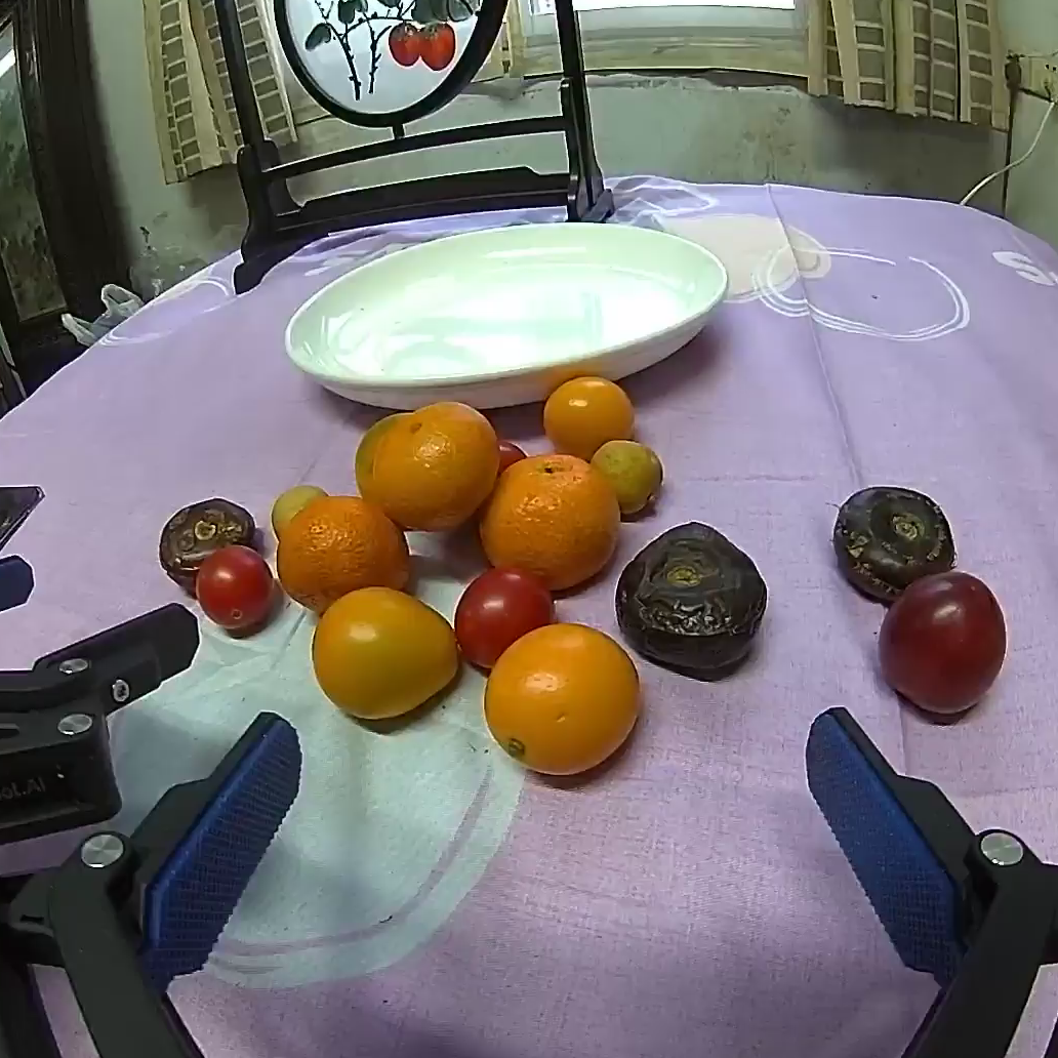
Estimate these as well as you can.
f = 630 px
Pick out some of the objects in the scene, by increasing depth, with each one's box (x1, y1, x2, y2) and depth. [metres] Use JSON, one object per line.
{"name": "red cherry tomato", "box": [879, 571, 1007, 716], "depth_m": 0.142}
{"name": "orange fruit", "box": [484, 623, 640, 775], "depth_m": 0.144}
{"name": "orange fruit", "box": [312, 587, 458, 720], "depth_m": 0.163}
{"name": "red cherry tomato", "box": [454, 569, 555, 668], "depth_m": 0.179}
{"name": "orange fruit", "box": [356, 402, 499, 530], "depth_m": 0.188}
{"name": "orange fruit", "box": [277, 496, 410, 613], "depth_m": 0.188}
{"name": "orange fruit", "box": [480, 454, 620, 591], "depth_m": 0.193}
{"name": "red cherry tomato", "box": [196, 545, 277, 633], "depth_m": 0.201}
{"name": "small green fruit", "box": [591, 440, 663, 516], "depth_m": 0.225}
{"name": "orange fruit", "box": [543, 377, 634, 459], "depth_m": 0.246}
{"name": "white oval plate", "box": [285, 223, 727, 410], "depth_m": 0.374}
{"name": "red cherry tomato", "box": [420, 23, 456, 71], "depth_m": 0.401}
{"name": "red cherry tomato", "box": [388, 23, 423, 68], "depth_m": 0.417}

